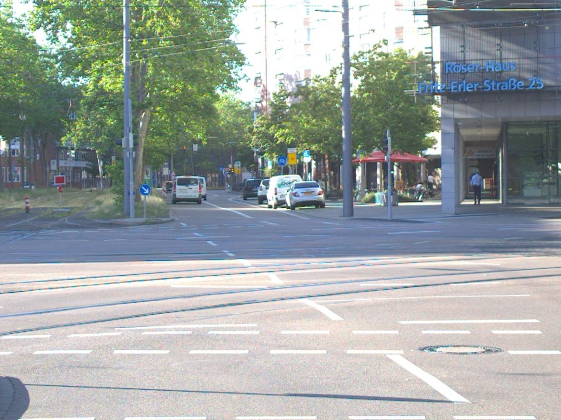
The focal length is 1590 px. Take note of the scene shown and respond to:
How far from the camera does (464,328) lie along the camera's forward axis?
1648 centimetres

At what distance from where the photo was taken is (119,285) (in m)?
23.7

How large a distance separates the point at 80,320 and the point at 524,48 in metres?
47.7

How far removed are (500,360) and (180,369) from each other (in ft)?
9.01

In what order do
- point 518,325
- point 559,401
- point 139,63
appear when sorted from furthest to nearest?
point 139,63
point 518,325
point 559,401

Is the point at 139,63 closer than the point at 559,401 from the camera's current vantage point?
No

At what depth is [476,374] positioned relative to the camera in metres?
12.8

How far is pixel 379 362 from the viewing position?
1345cm

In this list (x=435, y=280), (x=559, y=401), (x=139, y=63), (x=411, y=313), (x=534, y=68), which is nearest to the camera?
(x=559, y=401)

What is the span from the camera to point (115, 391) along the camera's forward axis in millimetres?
11637

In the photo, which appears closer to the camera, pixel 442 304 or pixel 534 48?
pixel 442 304

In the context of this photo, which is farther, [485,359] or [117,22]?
[117,22]

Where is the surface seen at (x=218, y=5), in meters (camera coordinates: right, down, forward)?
(-2.97, -9.81, 76.61)

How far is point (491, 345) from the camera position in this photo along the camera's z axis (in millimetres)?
15117

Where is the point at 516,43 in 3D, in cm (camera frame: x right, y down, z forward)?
(933, -656, 6307)

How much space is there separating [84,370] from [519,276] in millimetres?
13204

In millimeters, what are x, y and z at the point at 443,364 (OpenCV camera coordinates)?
(1379, 1295, 13460)

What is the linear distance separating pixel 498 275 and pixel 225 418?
599 inches

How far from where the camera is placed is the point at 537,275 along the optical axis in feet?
82.0

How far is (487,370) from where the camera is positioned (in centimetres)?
1312

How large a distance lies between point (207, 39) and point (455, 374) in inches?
2530

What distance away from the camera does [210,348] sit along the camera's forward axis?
1467 cm

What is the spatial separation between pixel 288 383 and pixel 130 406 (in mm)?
1616
